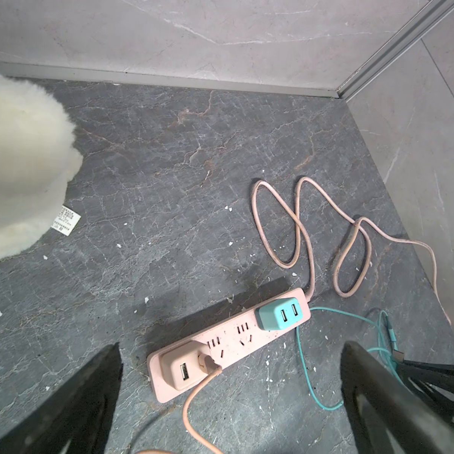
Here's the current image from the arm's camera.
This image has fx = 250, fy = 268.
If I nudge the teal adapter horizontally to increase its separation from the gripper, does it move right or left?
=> Right
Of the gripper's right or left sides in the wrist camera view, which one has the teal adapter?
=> Right
